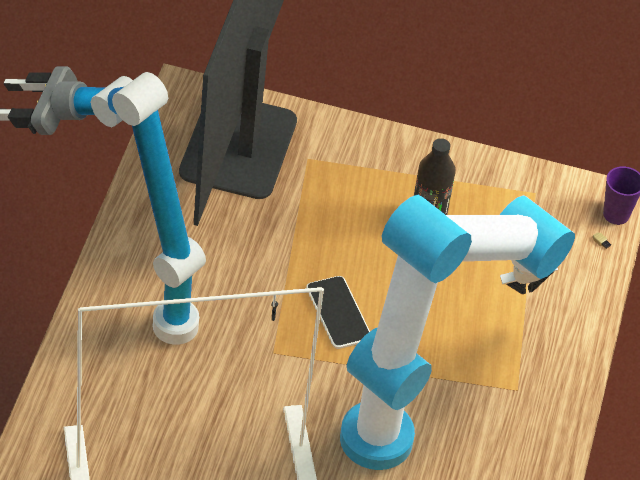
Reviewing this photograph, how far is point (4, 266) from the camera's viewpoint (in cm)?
519.0

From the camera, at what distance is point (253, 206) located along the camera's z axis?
4.142m

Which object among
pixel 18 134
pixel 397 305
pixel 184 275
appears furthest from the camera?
pixel 18 134

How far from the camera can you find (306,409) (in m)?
3.733

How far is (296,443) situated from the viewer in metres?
3.814

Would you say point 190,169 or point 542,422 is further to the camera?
point 190,169

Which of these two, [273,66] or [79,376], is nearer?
[79,376]

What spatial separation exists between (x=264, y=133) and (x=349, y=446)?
700 mm

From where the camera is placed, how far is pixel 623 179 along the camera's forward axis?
416.9 centimetres

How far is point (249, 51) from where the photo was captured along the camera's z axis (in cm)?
400.0

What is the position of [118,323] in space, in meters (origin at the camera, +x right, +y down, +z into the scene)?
(-0.336, 0.139, 3.954)

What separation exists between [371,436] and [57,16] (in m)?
2.207

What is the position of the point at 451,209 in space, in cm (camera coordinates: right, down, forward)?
(23.1, -5.4, 417.5)

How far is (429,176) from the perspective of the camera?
402.6cm

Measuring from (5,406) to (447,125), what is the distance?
129.3cm

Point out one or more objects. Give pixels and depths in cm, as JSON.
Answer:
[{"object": "cup", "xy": [621, 194], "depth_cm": 411.0}, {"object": "bottle", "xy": [436, 176], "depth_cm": 402.2}]

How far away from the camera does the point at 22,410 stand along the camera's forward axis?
3.825m

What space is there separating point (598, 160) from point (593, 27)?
1.438 feet
